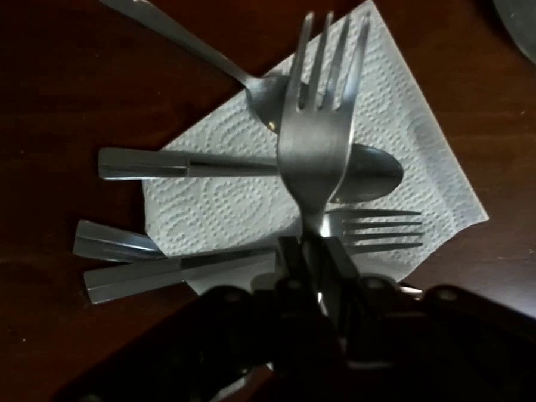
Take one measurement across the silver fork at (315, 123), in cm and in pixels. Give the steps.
Physical size ≈ 3.1 cm
Edge pixels: (281, 118), (353, 129)
Size in pixels = √((353 - 281)² + (129 - 118)²) = 73 px
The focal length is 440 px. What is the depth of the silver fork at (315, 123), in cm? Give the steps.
Distance from the camera = focal length × physical size / size in pixels = 440 × 3.1 / 73 = 18.7 cm
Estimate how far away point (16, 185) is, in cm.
21.8
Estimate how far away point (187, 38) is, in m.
0.217
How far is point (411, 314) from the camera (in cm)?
10.5
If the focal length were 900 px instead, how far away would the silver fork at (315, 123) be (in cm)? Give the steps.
Distance from the camera = focal length × physical size / size in pixels = 900 × 3.1 / 73 = 38.2 cm
